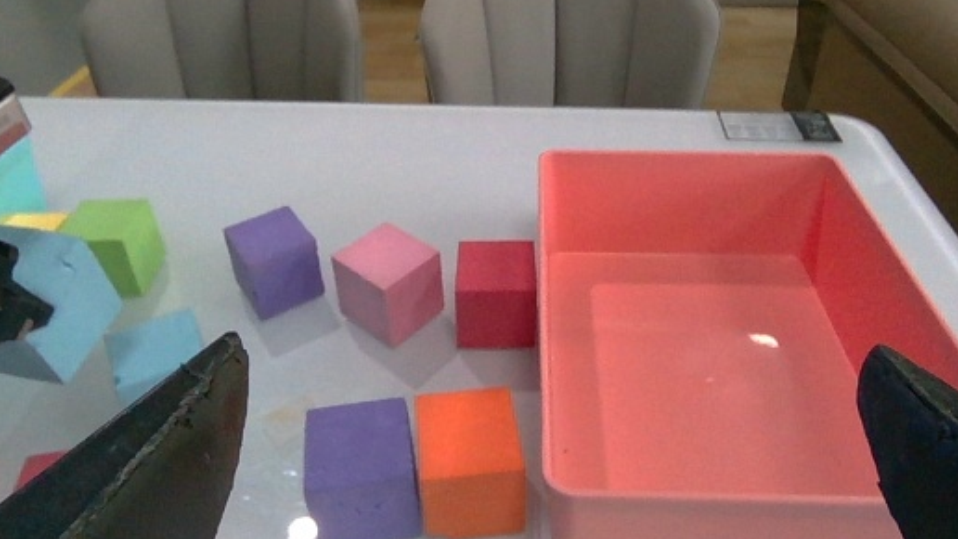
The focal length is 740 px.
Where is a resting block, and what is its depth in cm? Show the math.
Position in the image: (387, 274)
Edges: (357, 239), (422, 326)
Size in pixels = sqrt((422 - 357)^2 + (326 - 239)^2) = 109 px
True size: about 8.5 cm
Depth = focal length * true size / size in pixels = 740 * 8.5 / 109 = 57.7 cm
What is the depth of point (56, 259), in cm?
41.9
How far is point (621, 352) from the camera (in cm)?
56.9
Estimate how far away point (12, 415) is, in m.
0.522
